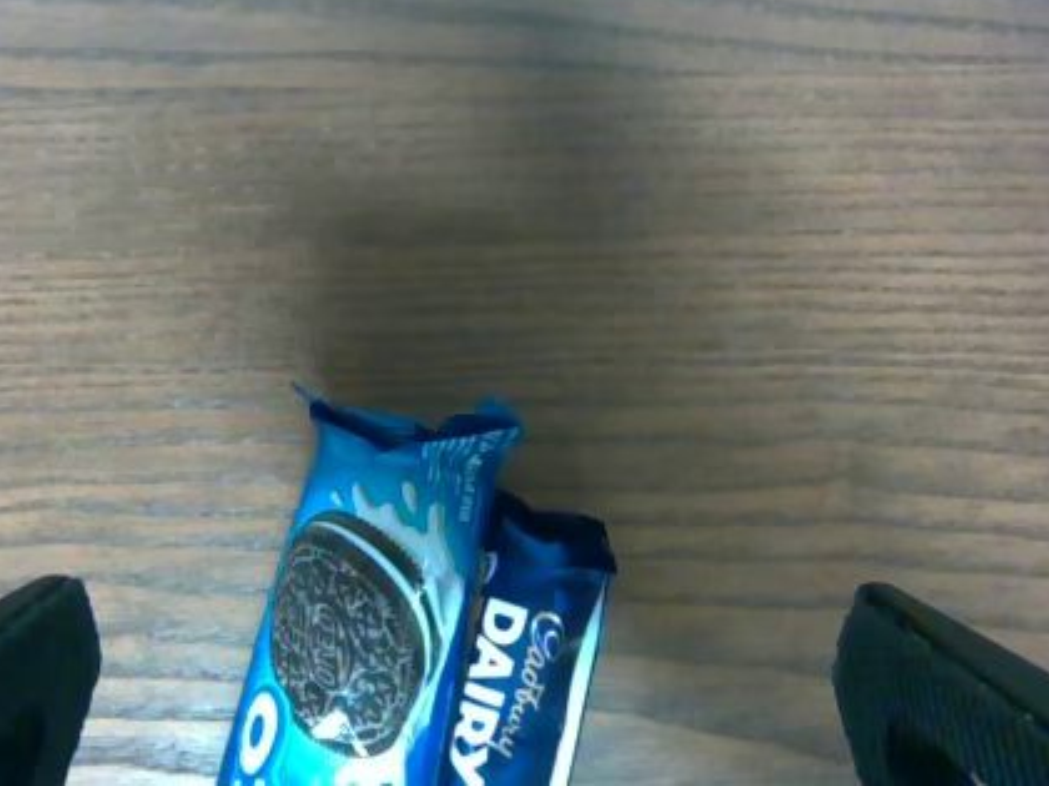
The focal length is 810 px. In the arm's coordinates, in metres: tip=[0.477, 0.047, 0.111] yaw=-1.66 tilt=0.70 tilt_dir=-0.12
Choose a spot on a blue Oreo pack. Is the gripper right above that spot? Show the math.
Blue Oreo pack: at (350, 682)
Spot straight below the gripper: (447, 584)
Error right in the image ≈ -0.019 m
Error up in the image ≈ -0.020 m
Image right, in the arm's axes = (cos(yaw), sin(yaw)) = (cos(-1.66), sin(-1.66)) = (-0.089, -0.996)
Image up, in the arm's axes = (-sin(yaw), cos(yaw)) = (0.996, -0.089)
Move = error right · image right + error up · image up = -0.019 · (-0.089, -0.996) + (-0.020) · (0.996, -0.089) = (-0.018, 0.021) m
Goal = tip + move = (0.477, 0.047) + (-0.018, 0.021) = (0.459, 0.068) m
Distance to move = √((-0.018)² + 0.021²) = 0.028 m
Lined up (within 0.02 m)? 0.028 ≥ 0.02, so no
